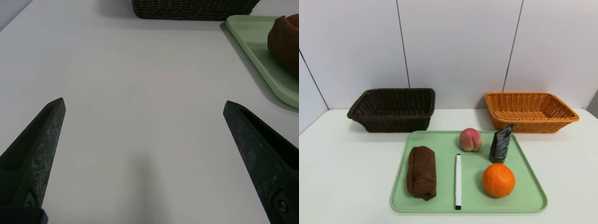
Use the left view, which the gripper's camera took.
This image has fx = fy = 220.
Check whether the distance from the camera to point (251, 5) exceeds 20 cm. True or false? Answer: true
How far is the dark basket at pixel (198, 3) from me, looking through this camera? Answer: 41.9 cm
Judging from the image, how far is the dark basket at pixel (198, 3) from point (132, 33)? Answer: 14.1 cm
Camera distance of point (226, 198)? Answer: 18.3 cm
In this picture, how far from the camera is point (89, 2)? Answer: 50.2 cm
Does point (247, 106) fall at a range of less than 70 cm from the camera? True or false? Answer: true
